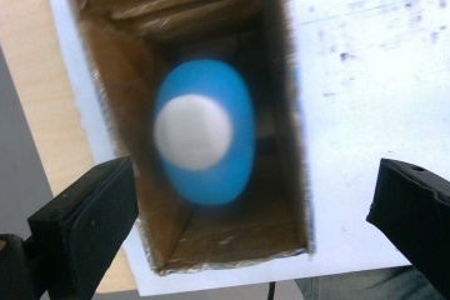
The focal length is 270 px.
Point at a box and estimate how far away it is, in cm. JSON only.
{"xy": [143, 35], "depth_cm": 20.1}
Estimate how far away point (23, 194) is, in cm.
108.2
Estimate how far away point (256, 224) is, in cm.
20.1
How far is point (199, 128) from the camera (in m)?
0.112
